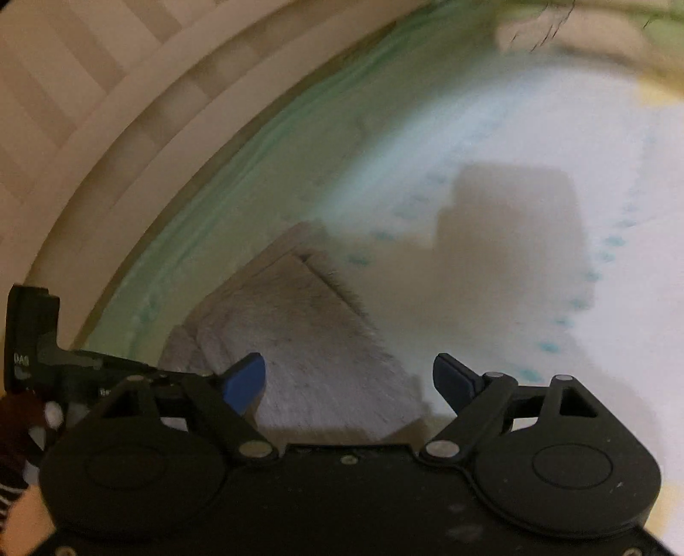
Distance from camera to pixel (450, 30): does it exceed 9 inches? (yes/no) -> yes
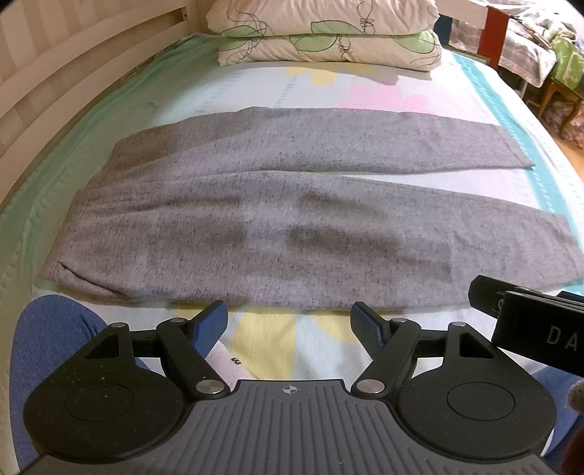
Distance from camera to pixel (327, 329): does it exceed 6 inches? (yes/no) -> yes
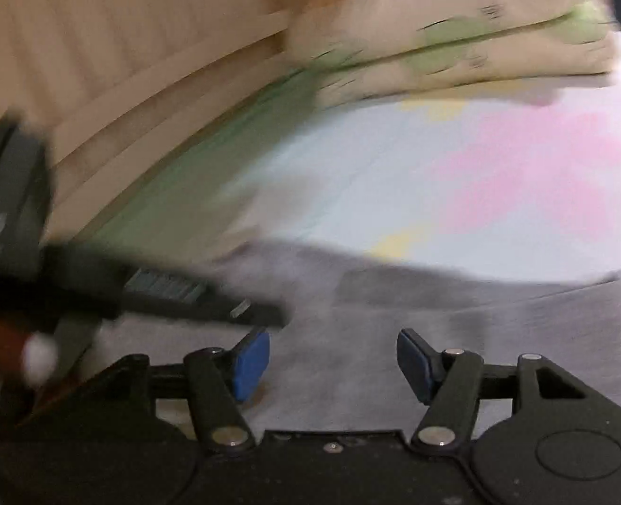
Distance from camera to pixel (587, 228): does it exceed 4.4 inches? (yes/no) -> yes
